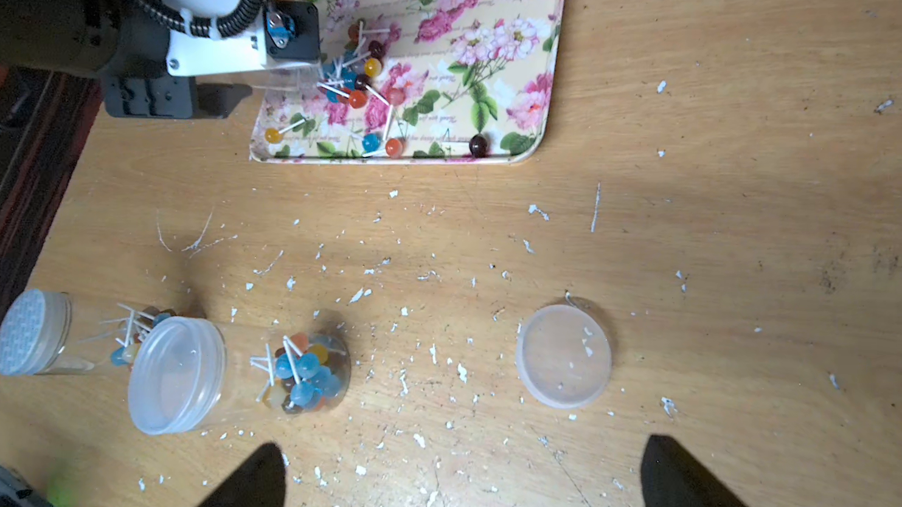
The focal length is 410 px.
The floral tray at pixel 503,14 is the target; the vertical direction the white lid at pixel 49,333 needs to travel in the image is up.
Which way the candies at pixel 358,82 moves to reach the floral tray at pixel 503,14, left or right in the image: right.
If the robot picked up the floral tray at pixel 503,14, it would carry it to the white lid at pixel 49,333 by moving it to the left in the frame.
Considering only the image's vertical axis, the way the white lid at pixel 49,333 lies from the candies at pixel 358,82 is down.
